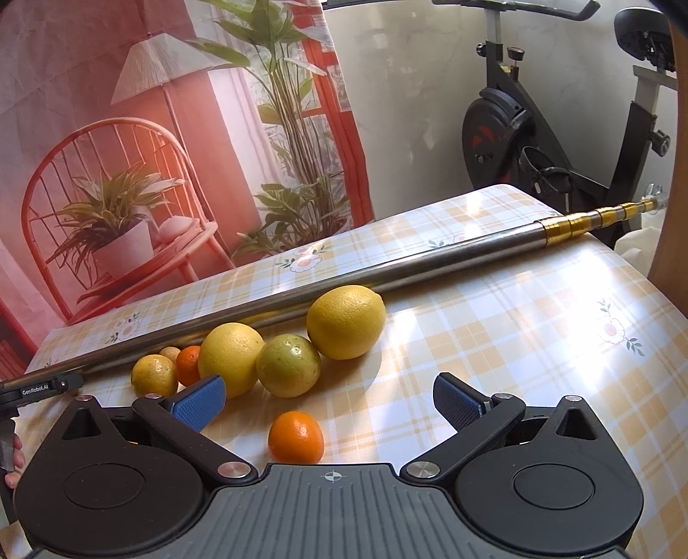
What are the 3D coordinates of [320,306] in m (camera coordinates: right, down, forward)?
(-0.007, 0.004, 0.233)

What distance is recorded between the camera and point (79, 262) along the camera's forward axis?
0.520 m

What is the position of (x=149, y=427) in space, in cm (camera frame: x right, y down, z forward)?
(-4.9, 3.4, 7.2)

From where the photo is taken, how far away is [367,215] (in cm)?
101.4

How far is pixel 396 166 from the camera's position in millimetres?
1260

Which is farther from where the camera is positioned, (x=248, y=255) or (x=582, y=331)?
(x=248, y=255)

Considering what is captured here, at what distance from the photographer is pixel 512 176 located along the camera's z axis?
87.0 cm

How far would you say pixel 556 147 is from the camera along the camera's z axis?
0.634 metres

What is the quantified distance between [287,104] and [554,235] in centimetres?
68.9

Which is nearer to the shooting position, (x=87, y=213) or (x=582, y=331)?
(x=582, y=331)

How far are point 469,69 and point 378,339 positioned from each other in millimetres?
1356

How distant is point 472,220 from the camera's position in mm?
364

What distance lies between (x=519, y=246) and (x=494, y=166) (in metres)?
0.862

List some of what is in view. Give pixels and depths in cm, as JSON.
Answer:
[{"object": "small orange", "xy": [296, 436], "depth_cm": 18.0}]

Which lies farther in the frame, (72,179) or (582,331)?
(72,179)

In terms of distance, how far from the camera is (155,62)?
45.0cm

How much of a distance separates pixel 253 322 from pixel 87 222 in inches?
19.82

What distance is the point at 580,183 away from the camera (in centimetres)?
59.9
